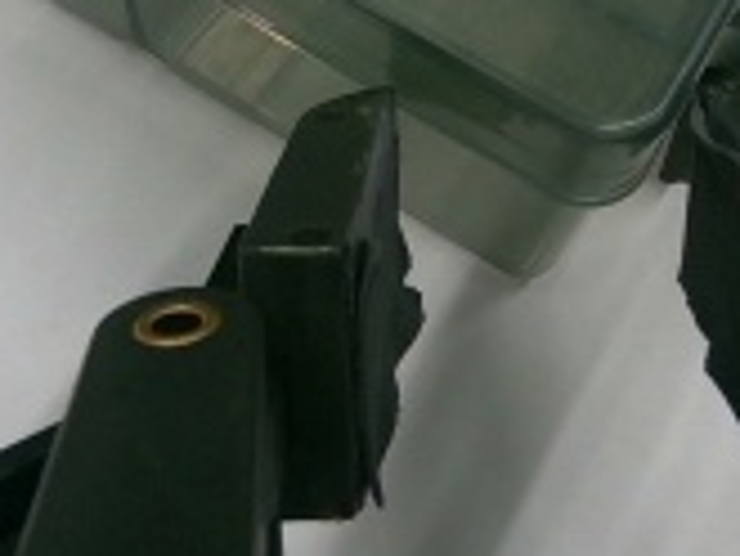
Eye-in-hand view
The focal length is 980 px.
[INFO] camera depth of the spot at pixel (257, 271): 7.3 centimeters
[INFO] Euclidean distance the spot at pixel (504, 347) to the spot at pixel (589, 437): 1.6 centimeters
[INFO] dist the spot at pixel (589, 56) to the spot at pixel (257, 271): 4.3 centimeters
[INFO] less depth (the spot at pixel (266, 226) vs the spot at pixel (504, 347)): The spot at pixel (266, 226)
